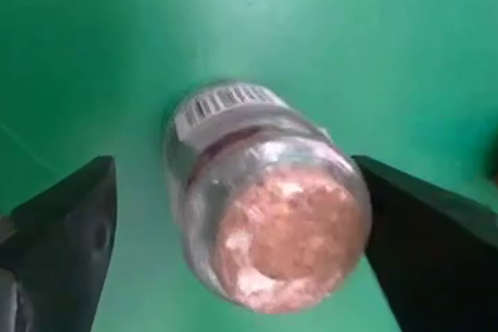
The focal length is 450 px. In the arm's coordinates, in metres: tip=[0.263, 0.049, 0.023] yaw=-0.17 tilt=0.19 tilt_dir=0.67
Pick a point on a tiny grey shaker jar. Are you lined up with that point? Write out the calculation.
Tiny grey shaker jar: pixel (279, 221)
Going straight down, the gripper lands at: (240, 176)
Gap right in the image ≈ 0.003 m
Gap up in the image ≈ 0.001 m
Image right, in the arm's axes = (cos(yaw), sin(yaw)) = (cos(-0.17), sin(-0.17)) = (0.986, -0.169)
Image up, in the arm's axes = (-sin(yaw), cos(yaw)) = (0.169, 0.986)
Move = gap right × image right + gap up × image up = 0.003 × (0.986, -0.169) + 0.001 × (0.169, 0.986) = (0.003, 0.000) m
Target = tip + move = (0.263, 0.049) + (0.003, 0.000) = (0.266, 0.049) m
Distance to move = √(0.003² + 0.000²) = 0.003 m
Lined up (within 0.02 m)? 0.003 < 0.02, so yes
